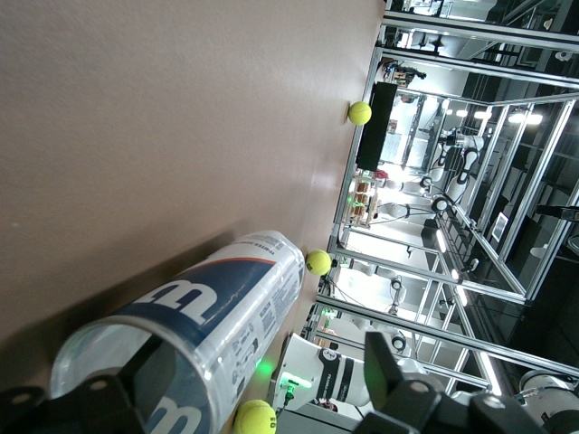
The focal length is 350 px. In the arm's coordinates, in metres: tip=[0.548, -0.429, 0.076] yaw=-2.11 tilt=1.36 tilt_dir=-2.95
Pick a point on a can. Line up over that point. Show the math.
Can: at (208, 316)
Spot straight below the gripper: (239, 343)
Gap right in the image ≈ 0.002 m
Gap up in the image ≈ 0.018 m
Image right, in the arm's axes = (cos(yaw), sin(yaw)) = (cos(-2.11), sin(-2.11)) = (-0.513, -0.858)
Image up, in the arm's axes = (-sin(yaw), cos(yaw)) = (0.858, -0.513)
Move = gap right · image right + gap up · image up = 0.002 · (-0.513, -0.858) + 0.018 · (0.858, -0.513) = (0.014, -0.011) m
New position = tip + move = (0.548, -0.429) + (0.014, -0.011) = (0.562, -0.440) m
Distance to move = √(0.014² + (-0.011)²) = 0.018 m
Lined up before the move (within 0.02 m)? 0.018 < 0.02, so yes
